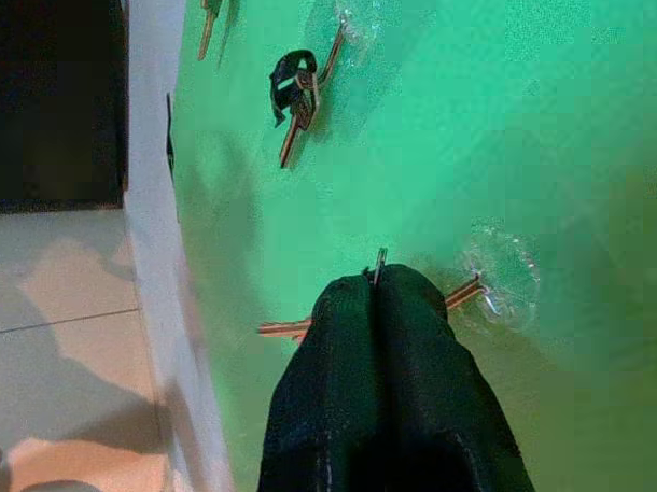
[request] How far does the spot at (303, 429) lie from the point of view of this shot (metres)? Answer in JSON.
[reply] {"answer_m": 0.06}
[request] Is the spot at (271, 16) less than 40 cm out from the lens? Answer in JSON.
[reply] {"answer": true}
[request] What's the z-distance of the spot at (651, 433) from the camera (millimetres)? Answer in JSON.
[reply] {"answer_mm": 77}
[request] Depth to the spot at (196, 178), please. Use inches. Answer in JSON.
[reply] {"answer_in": 14}
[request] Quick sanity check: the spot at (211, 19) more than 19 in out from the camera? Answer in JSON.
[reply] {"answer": false}
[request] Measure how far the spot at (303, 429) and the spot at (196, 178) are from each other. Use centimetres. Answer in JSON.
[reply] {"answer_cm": 31}
